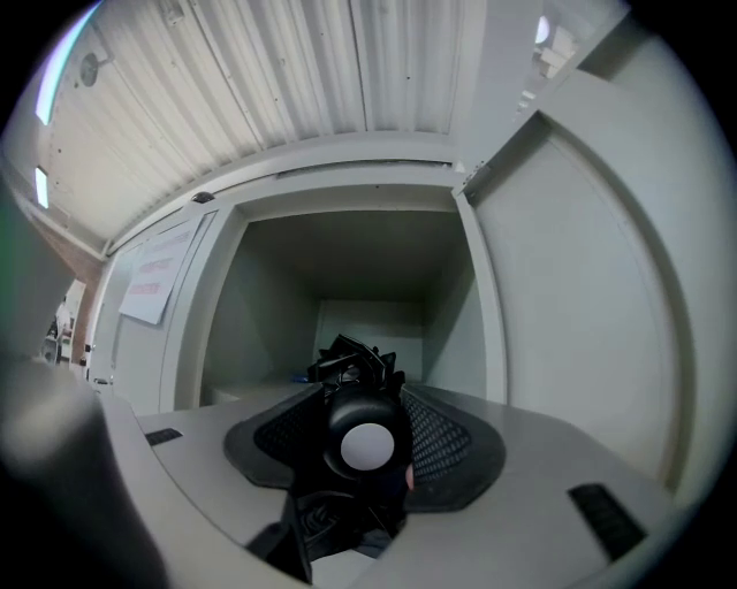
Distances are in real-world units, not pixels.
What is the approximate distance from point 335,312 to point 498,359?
45.0cm

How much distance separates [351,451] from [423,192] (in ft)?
0.667

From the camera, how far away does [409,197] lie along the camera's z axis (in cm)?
14.6

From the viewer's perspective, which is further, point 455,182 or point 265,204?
point 265,204

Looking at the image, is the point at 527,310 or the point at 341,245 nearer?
the point at 527,310

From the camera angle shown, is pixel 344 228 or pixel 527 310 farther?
pixel 344 228

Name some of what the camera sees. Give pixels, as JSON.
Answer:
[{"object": "white disc", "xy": [370, 443]}]

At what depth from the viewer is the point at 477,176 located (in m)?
0.114

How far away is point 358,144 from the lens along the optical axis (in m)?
0.774

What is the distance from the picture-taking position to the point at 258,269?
8.28 inches

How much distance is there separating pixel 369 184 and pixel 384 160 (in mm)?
968

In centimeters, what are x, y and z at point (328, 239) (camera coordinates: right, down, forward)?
(-4.7, -6.9, 20.2)

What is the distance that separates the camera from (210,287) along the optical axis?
13.3cm

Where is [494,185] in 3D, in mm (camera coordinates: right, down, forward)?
(103, -91, 109)

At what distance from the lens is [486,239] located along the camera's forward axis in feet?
0.388

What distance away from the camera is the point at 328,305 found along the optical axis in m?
0.506

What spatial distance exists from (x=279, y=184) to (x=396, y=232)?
0.458ft

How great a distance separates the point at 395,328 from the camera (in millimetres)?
482
